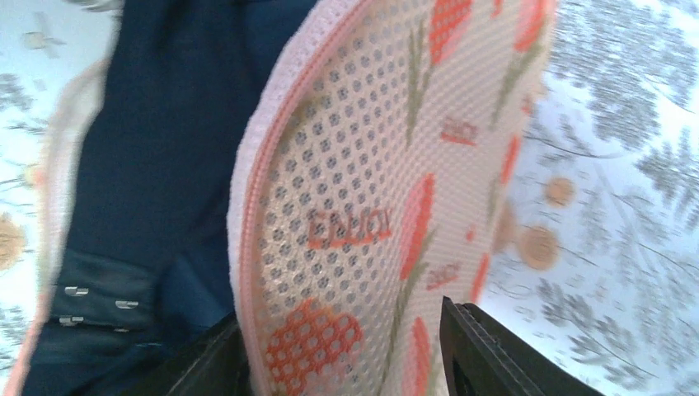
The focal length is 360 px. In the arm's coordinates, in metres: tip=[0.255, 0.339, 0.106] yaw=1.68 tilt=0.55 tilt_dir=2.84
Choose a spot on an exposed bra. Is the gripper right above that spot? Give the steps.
Exposed bra: at (166, 124)
Going straight down, the gripper lands at: (356, 325)
Error right in the image: about -0.064 m
Error up in the image: about 0.066 m
Image right, in the arm's axes = (cos(yaw), sin(yaw)) = (cos(1.68), sin(1.68)) = (-0.109, 0.994)
Image up, in the arm's axes = (-sin(yaw), cos(yaw)) = (-0.994, -0.109)
Move = error right * image right + error up * image up = -0.064 * (-0.109, 0.994) + 0.066 * (-0.994, -0.109) = (-0.059, -0.071) m
New position = tip + move = (0.255, 0.339) + (-0.059, -0.071) = (0.196, 0.268) m
Distance to move = sqrt((-0.059)^2 + (-0.071)^2) = 0.092 m
Lined up (within 0.02 m)? 0.092 >= 0.02, so no
